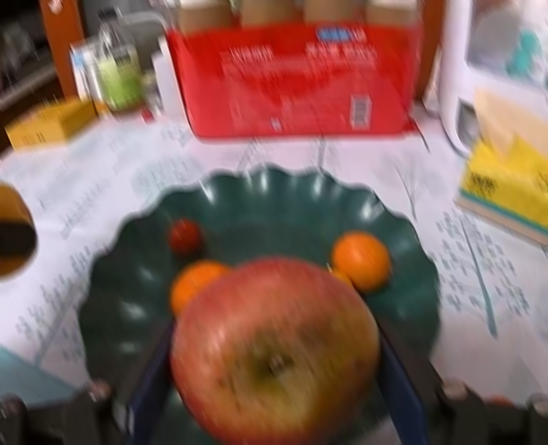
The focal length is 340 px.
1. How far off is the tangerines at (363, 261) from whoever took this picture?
about 19.6 centimeters
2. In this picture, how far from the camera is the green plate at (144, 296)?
about 22.3 centimeters
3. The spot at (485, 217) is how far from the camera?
about 26.5 centimeters
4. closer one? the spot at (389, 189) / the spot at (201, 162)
the spot at (389, 189)
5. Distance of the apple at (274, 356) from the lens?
about 8.4 centimeters
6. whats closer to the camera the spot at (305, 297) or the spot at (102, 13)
the spot at (305, 297)
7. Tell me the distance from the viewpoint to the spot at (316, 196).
about 28.2 centimeters
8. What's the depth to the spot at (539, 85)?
about 24.8 centimeters
